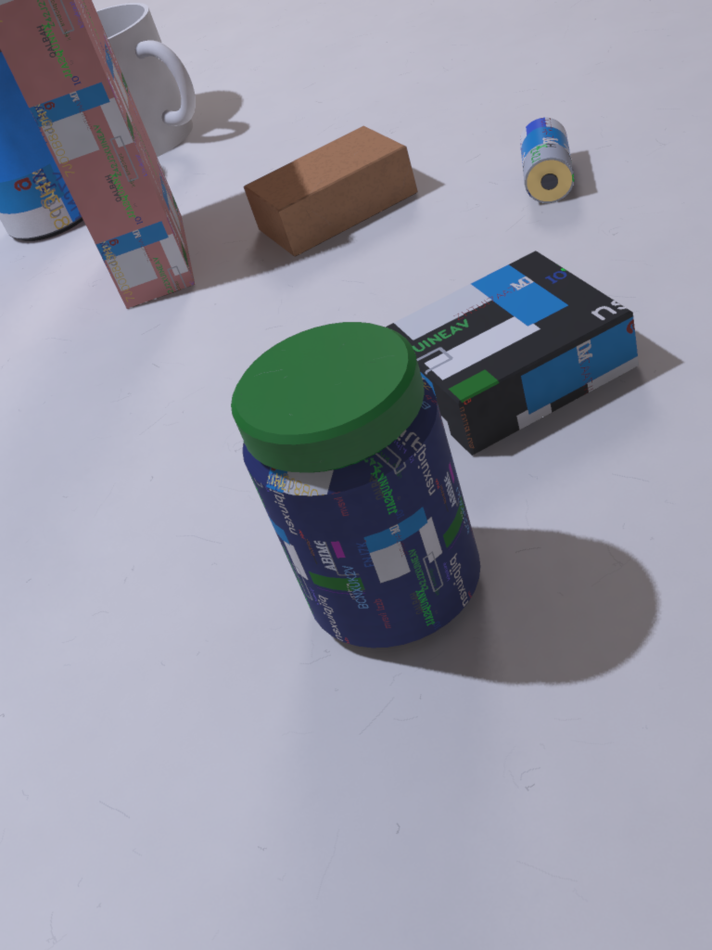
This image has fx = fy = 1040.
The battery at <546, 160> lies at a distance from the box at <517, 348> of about 167 mm.
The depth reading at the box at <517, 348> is 418 mm.
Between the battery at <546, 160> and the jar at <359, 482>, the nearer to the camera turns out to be the jar.
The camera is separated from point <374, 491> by 307 mm.
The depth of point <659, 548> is 360 mm.
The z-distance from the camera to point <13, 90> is 637 mm.
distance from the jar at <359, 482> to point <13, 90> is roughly 461 mm
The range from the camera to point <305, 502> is 310 mm.
